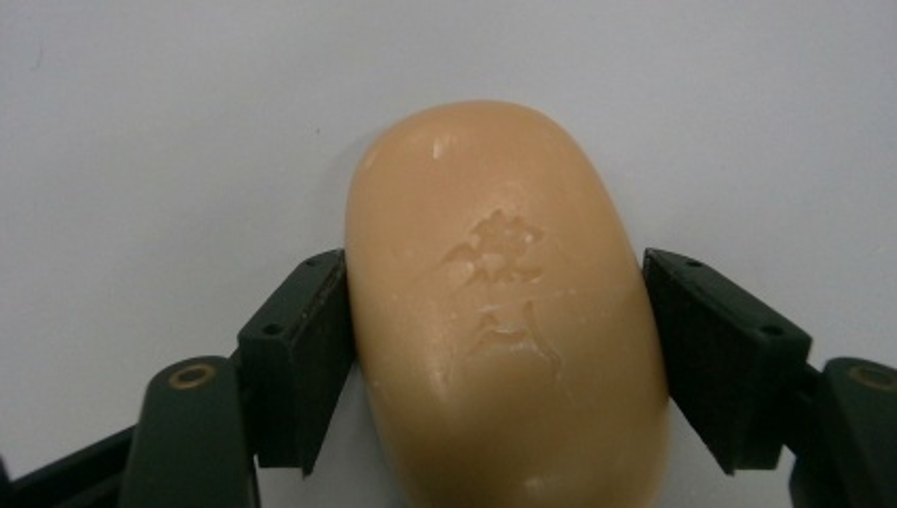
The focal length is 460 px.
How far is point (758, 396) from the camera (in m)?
0.066
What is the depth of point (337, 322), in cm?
8.2
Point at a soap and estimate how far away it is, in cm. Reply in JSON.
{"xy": [502, 322], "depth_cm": 7.7}
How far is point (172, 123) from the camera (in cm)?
11.9
